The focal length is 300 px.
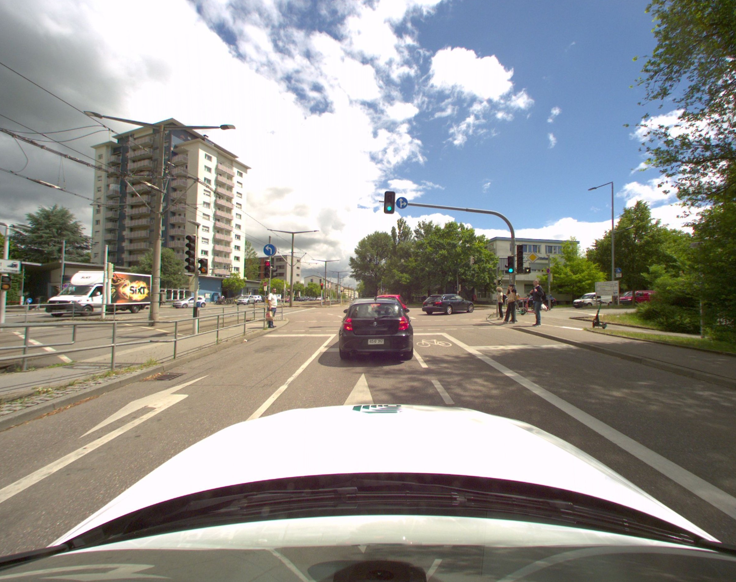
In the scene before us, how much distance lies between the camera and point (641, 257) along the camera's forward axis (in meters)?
22.5

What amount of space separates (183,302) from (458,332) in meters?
37.1

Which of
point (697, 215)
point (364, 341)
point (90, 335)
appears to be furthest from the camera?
point (90, 335)

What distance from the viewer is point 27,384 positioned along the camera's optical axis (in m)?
4.66

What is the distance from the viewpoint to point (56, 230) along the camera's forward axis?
191 ft

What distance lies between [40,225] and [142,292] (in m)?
57.1

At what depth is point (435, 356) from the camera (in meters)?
6.80

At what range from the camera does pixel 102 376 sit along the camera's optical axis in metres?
5.22

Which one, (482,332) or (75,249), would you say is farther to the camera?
(75,249)

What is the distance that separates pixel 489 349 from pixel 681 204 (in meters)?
7.42

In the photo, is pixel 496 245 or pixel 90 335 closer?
pixel 90 335

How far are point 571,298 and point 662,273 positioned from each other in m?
35.0

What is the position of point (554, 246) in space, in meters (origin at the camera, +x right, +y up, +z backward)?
(30.53, 7.19, -48.21)

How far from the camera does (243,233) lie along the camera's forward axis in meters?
79.5

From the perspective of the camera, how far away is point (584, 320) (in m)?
17.3

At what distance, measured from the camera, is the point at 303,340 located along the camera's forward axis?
388 inches

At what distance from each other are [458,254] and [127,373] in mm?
38975

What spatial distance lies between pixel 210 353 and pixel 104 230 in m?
93.1

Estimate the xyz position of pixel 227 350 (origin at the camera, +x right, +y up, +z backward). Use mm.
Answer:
(-3826, -1609, -8212)

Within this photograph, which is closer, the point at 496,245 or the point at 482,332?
the point at 482,332

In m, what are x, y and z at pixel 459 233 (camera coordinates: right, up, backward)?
(13.15, 8.10, -42.62)

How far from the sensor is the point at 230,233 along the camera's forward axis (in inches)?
2978

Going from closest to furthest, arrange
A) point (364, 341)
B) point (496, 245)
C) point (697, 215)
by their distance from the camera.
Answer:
point (364, 341) → point (697, 215) → point (496, 245)
